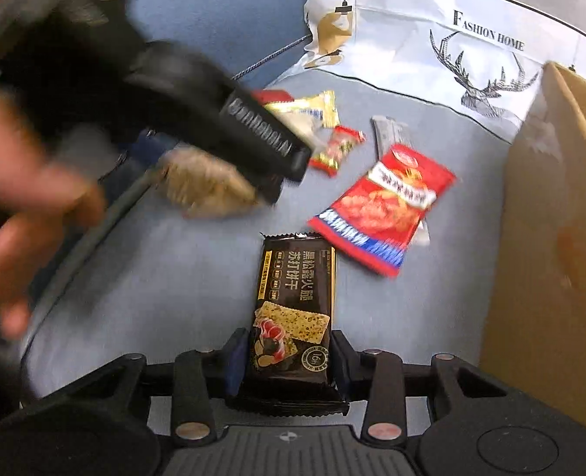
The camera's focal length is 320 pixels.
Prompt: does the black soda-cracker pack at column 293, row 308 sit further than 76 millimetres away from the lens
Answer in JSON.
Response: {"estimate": true}

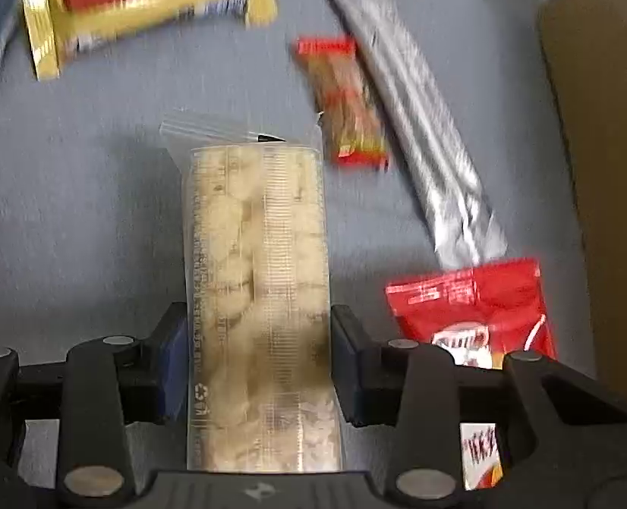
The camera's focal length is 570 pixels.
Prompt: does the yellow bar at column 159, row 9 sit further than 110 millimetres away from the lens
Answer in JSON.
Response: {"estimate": true}

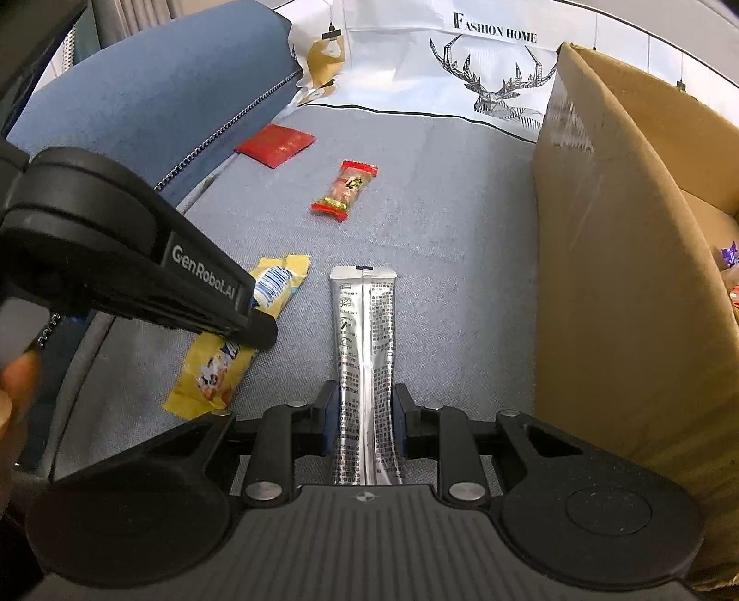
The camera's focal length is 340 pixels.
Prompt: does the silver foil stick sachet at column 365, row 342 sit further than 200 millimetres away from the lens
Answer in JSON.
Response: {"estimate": false}

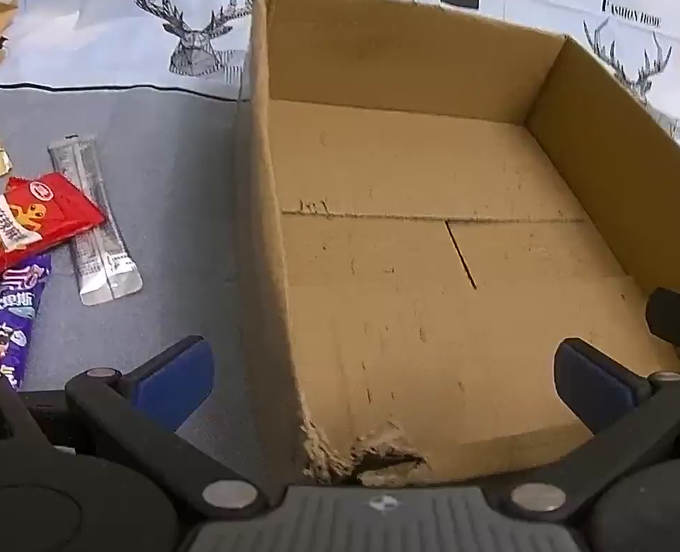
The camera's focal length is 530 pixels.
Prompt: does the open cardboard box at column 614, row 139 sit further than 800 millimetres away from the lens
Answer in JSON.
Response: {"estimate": false}

